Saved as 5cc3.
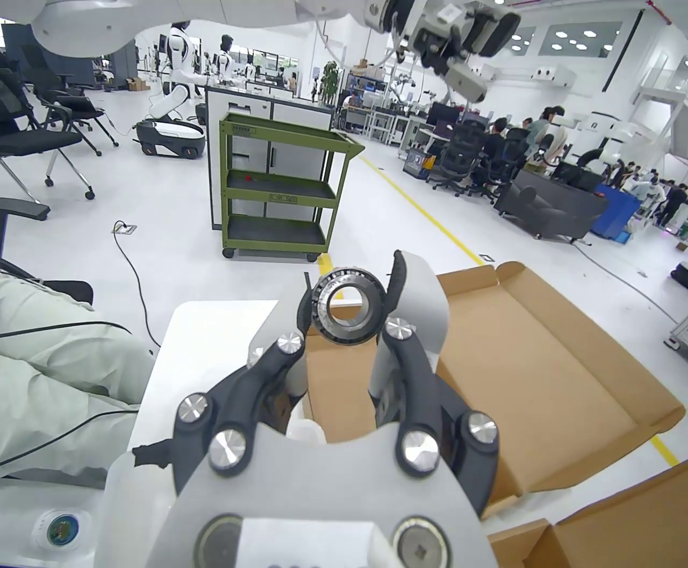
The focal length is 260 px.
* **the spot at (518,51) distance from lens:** 4.76 m
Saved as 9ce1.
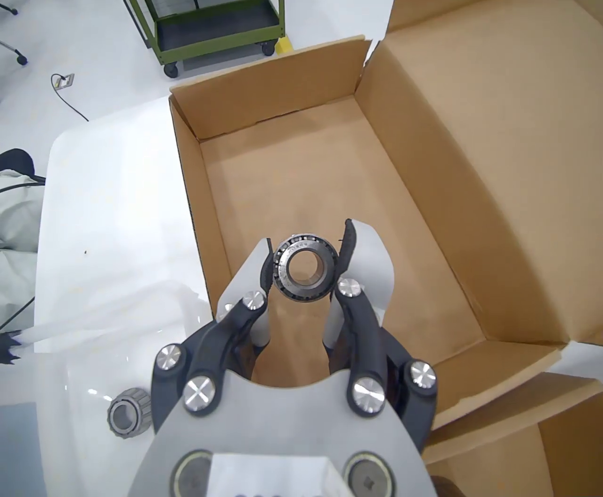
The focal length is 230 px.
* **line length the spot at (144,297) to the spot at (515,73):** 0.39 m
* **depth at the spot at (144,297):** 0.22 m
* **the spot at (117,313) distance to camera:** 0.22 m
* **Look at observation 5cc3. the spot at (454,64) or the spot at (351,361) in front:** the spot at (454,64)
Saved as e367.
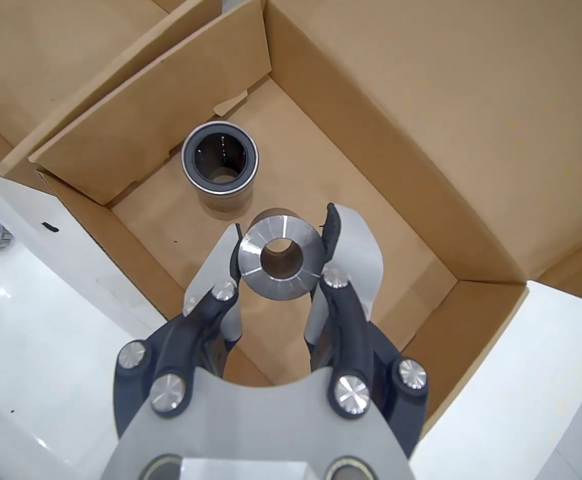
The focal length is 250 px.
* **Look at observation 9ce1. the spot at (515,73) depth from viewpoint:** 0.17 m
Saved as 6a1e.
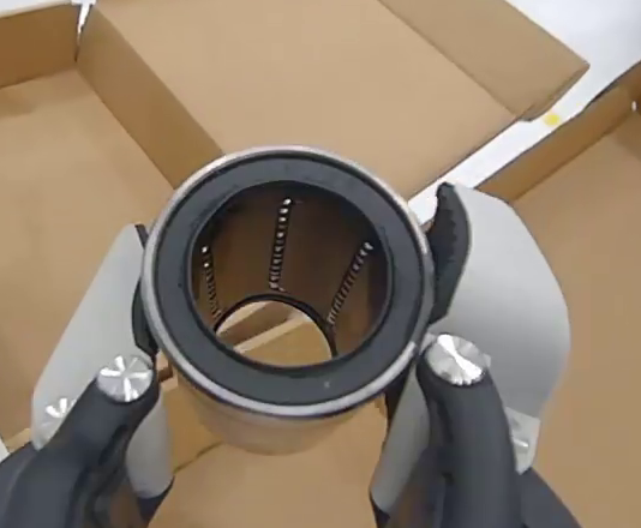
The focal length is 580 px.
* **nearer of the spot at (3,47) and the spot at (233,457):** the spot at (233,457)
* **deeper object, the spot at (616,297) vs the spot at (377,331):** the spot at (616,297)
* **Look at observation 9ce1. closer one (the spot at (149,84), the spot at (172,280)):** the spot at (172,280)
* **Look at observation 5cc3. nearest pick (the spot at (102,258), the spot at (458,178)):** the spot at (102,258)
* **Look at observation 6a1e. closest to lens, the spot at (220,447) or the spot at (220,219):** the spot at (220,219)
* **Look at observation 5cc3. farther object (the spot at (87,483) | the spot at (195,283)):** the spot at (195,283)
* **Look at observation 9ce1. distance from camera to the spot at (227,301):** 0.09 m
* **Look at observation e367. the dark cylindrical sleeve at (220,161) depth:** 0.19 m
